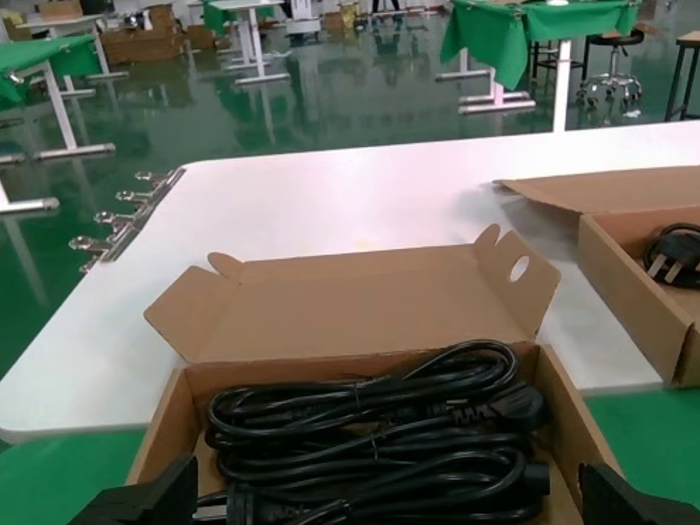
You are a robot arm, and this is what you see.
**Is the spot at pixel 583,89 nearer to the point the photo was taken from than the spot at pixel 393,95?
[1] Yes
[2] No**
1

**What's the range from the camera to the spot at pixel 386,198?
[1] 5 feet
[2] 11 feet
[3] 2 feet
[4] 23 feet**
3

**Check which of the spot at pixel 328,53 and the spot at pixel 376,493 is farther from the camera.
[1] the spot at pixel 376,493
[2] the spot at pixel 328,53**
2

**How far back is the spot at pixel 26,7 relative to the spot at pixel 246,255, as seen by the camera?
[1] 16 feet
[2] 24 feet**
1

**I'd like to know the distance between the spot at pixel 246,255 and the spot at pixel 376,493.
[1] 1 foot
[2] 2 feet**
1

